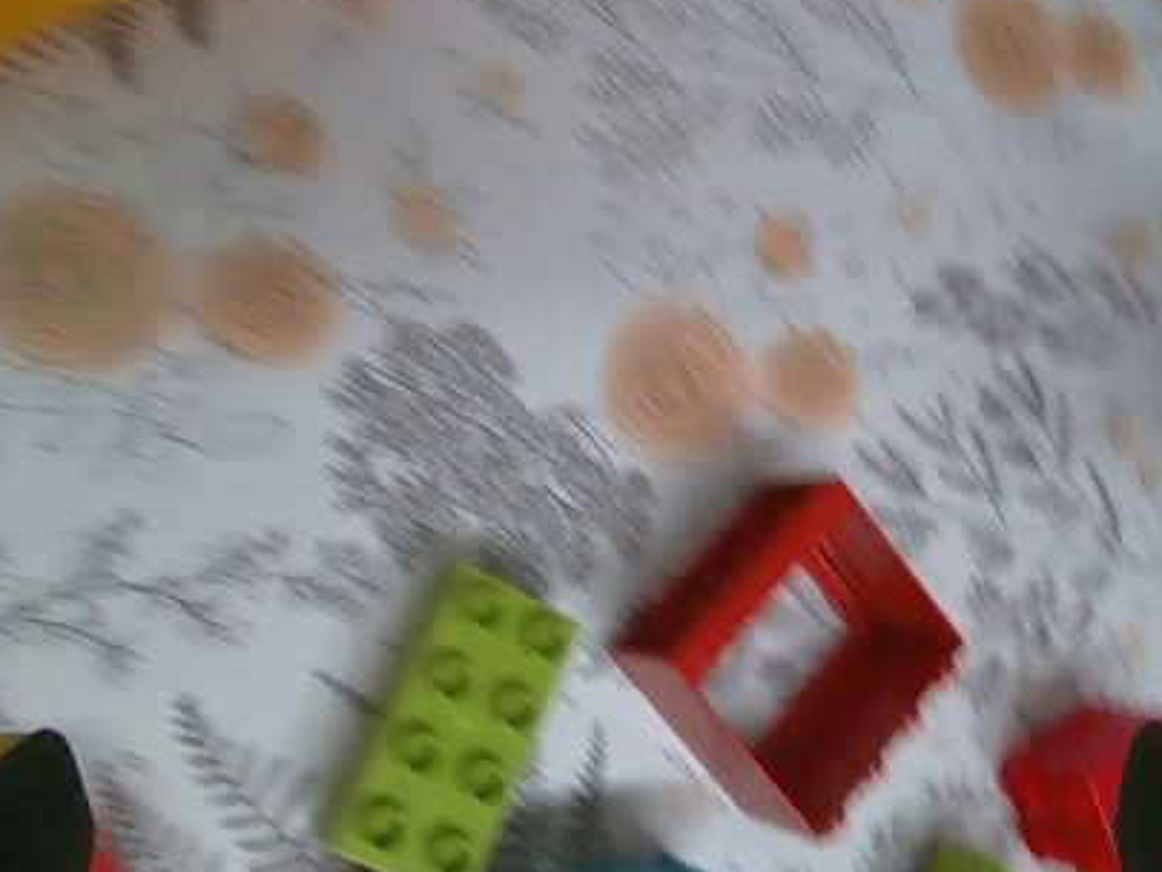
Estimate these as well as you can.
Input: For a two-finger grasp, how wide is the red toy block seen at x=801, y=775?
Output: Around 7.0 cm
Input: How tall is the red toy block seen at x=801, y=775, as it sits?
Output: Around 3.2 cm
